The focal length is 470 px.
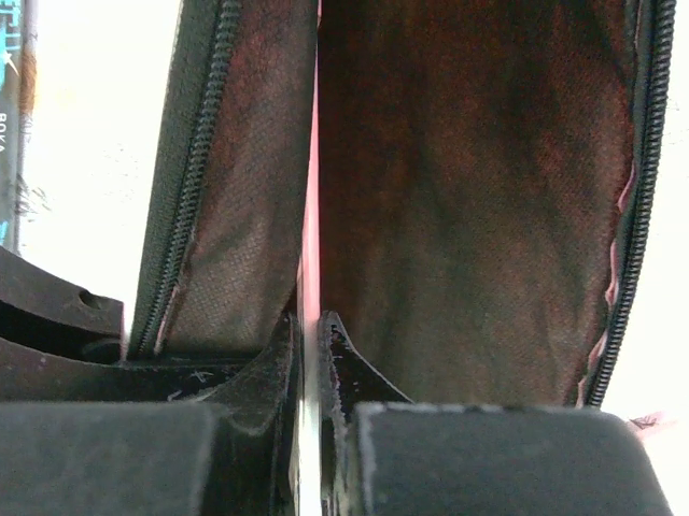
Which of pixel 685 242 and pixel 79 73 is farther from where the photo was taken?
pixel 79 73

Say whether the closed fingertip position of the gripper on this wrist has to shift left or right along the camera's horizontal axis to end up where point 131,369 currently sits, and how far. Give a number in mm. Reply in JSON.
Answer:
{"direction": "left", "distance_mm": 45}

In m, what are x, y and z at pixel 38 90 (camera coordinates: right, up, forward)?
(-0.221, 0.121, 0.321)

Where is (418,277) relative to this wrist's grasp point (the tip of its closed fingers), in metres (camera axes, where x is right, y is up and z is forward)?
(0.051, 0.009, 0.112)

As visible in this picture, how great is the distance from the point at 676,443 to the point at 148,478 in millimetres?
335

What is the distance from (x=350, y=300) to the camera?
0.27 m

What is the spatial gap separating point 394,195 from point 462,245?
0.04 metres

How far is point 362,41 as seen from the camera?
23.9 cm

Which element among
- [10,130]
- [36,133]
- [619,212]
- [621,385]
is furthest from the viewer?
[36,133]

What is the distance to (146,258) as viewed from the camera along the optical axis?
110mm

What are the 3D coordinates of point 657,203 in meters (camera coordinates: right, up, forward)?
(0.159, 0.028, 0.247)

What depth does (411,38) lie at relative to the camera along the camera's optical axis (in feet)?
0.77

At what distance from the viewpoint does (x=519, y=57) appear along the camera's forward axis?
8.76 inches

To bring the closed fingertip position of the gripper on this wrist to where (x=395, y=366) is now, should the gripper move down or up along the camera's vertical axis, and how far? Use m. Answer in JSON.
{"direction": "down", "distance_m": 0.042}

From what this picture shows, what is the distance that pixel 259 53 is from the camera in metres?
0.10

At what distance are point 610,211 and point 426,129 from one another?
9.5cm

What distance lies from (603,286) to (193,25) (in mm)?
218

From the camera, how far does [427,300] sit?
0.857ft

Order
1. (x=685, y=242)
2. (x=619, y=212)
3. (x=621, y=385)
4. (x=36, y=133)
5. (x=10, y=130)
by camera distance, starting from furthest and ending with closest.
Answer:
(x=36, y=133)
(x=10, y=130)
(x=621, y=385)
(x=685, y=242)
(x=619, y=212)

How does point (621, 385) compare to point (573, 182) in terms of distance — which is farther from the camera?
point (621, 385)

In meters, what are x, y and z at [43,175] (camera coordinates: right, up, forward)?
(-0.230, 0.063, 0.340)

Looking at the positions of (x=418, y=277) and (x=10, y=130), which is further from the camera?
(x=10, y=130)

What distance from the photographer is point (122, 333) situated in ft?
0.41

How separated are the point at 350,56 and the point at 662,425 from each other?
272 millimetres

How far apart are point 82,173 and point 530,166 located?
30.0 cm

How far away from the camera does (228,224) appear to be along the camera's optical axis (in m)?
0.12

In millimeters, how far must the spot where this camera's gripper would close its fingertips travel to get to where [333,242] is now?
119
